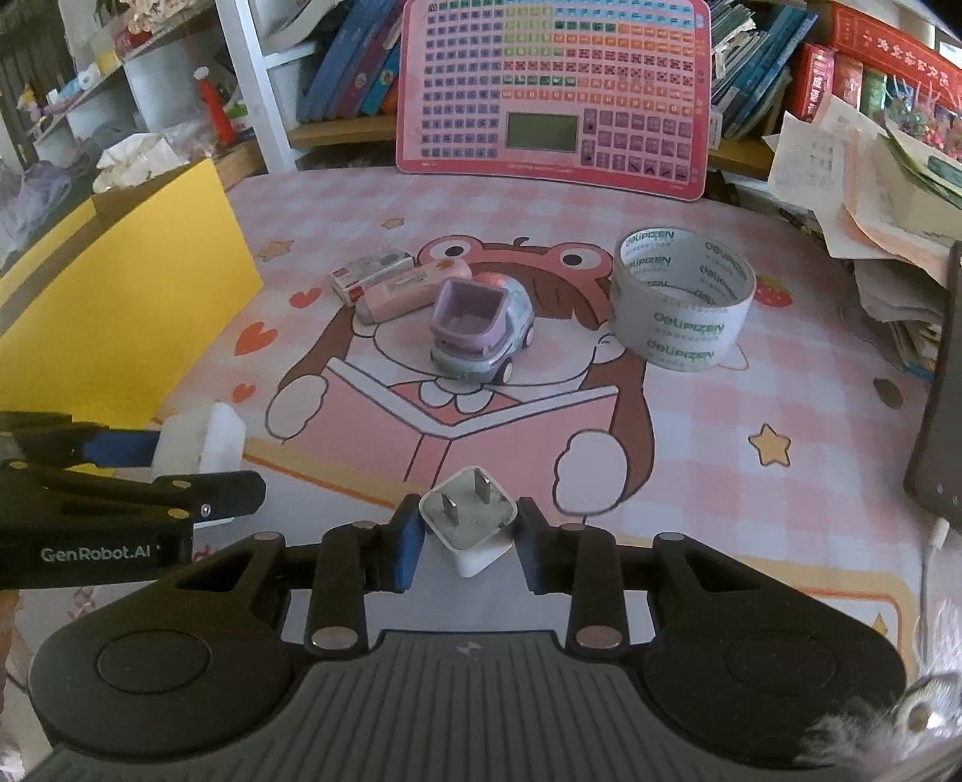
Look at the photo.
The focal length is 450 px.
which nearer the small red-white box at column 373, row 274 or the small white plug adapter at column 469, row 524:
small white plug adapter
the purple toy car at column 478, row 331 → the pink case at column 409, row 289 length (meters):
0.076
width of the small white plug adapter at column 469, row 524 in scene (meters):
0.024
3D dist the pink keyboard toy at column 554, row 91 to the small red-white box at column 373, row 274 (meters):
0.258
